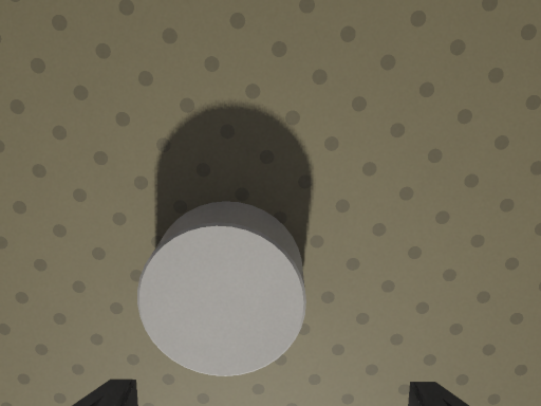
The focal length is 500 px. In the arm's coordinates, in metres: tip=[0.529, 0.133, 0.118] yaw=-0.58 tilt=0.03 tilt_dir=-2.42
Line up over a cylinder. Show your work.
Cylinder: pixel (223, 290)
Spot straight below the gripper: (275, 252)
Offset right in the image: about -0.015 m
Offset up in the image: about -0.012 m
Image right, in the arm's axes = (cos(yaw), sin(yaw)) = (cos(-0.58), sin(-0.58)) = (0.836, -0.548)
Image up, in the arm's axes = (-sin(yaw), cos(yaw)) = (0.548, 0.836)
Move = offset right * image right + offset up * image up = -0.015 * (0.836, -0.548) + (-0.012) * (0.548, 0.836) = (-0.019, -0.002) m
Target = tip + move = (0.529, 0.133) + (-0.019, -0.002) = (0.510, 0.131) m
Length of the move = sqrt((-0.019)^2 + (-0.002)^2) = 0.019 m
Already lined up (within 0.02 m)? 0.019 < 0.02, so yes
